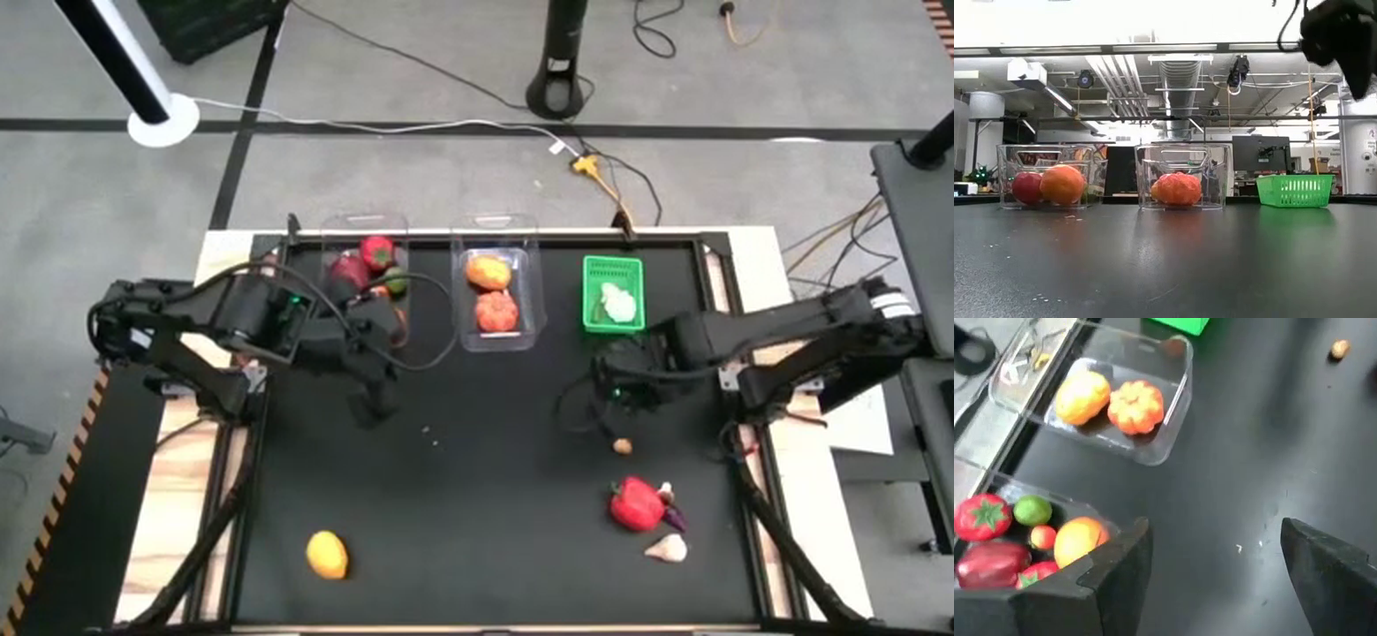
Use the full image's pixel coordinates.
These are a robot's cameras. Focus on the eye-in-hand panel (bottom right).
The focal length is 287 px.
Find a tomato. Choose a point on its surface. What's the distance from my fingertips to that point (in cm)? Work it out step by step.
Where the fingertips would meet: at (1219, 530), depth ≈ 11.0 cm
Tomato: at (982, 516), depth ≈ 38.8 cm
Forward = object depth - fingertip depth = 38.8 - 11.0 = 27.8 cm
Right of the fingertips ≈ -29.8 cm
Down from the fingertips ≈ 3.1 cm
Distance = √(forward² + right² + down²) = √(27.8² + (-29.8)² + 3.1²) = 40.9 cm
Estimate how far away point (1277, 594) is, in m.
0.39
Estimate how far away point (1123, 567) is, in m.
0.07
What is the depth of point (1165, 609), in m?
0.40
